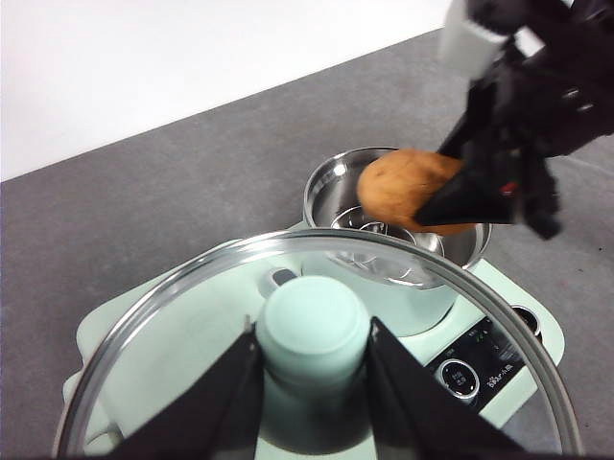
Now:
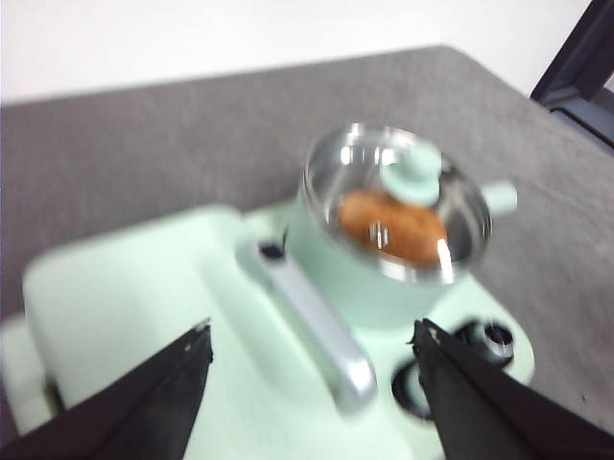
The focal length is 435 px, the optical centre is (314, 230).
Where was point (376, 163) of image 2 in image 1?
hidden
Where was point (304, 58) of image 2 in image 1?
[305, 70]
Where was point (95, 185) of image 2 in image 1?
[130, 231]
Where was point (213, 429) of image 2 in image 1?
hidden
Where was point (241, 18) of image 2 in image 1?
[238, 47]
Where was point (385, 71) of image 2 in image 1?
[387, 66]
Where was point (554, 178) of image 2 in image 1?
hidden
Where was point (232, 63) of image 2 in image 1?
[237, 90]
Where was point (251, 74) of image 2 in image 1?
[257, 96]
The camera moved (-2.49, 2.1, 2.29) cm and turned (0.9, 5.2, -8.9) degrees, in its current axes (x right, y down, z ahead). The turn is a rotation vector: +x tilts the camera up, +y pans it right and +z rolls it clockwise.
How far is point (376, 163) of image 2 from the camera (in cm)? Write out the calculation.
Match in image 1: hidden, so can't triangulate
Estimated depth ≈ 37.8 cm
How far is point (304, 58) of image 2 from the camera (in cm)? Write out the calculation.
Match in image 1: (305, 70)
Lens distortion: small
Without the rotation = (305, 70) rotated by (-0.9, -5.2, 8.9) degrees = (290, 75)
Disparity in y = 75 − 58 = 17 px
Pixels from centre = 75 − 230 = -155 px
Depth = (focal length × move down − pixels from centre × move ahead) / disparity = (435 × 2.1 − (-155) × 2.29) / 17 = (913.5 − (-354.95)) / 17 = 1268.45 / 17 = 74.6 cm
